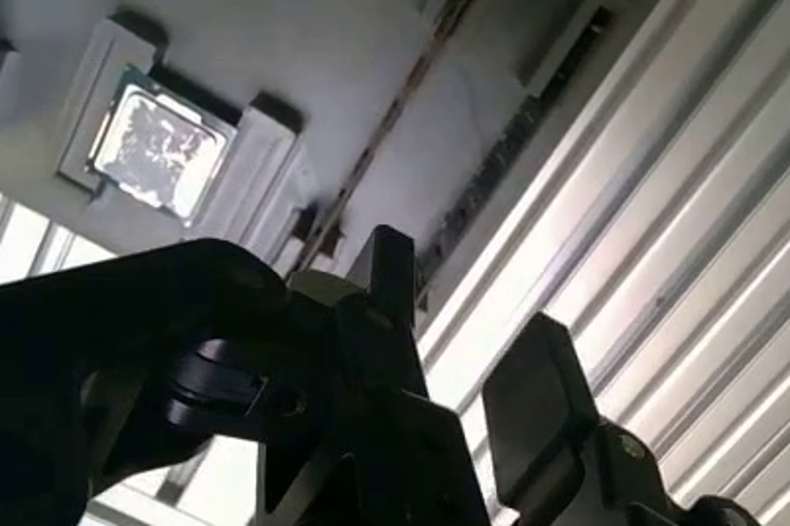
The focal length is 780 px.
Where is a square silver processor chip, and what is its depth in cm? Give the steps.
Location: (160, 146)
Opposite edges: (106, 121), (214, 178)
Size in the image = √((214 − 106)² + (178 − 121)²) = 122 px
Actual size ≈ 3.6 cm
Distance = focal length × actual size ÷ size in the image = 780 × 3.6 ÷ 122 = 23.0 cm
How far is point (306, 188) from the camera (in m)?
0.255
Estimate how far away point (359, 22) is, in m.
0.233
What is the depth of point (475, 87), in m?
0.242
